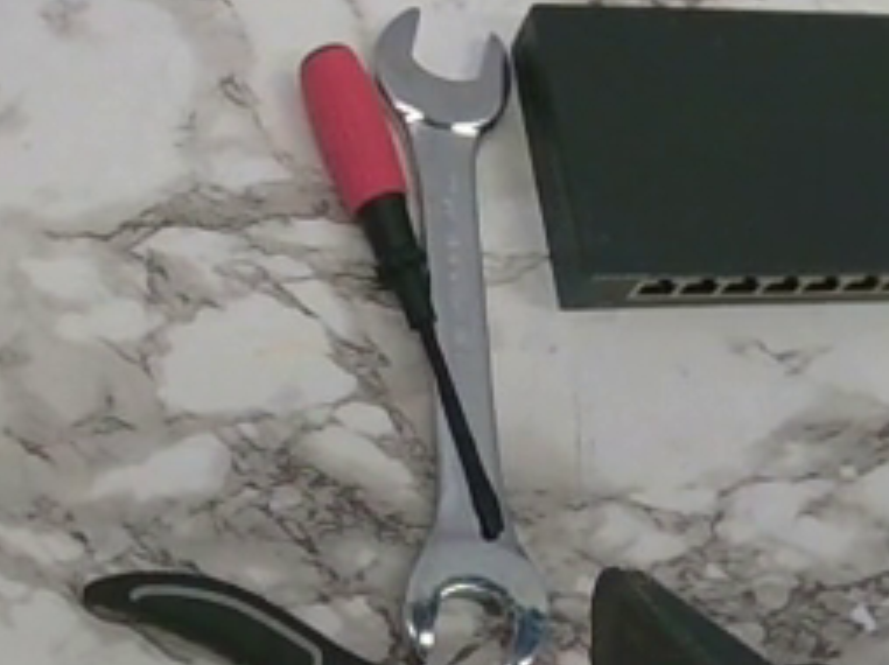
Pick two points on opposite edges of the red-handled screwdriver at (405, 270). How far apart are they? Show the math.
Physical size ≈ 16.4 cm
Edge pixels: (322, 47), (502, 529)
Size in pixels = sqrt((502 - 322)^2 + (529 - 47)^2) = 515 px
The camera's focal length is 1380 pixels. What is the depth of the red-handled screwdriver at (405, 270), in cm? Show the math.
Distance = focal length * physical size / size in pixels = 1380 * 16.4 / 515 = 43.9 cm
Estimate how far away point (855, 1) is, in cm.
50.8
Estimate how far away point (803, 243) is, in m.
0.433
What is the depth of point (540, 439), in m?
0.416
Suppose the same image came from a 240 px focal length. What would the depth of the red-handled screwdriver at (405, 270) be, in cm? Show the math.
Distance = focal length * physical size / size in pixels = 240 * 16.4 / 515 = 7.6 cm
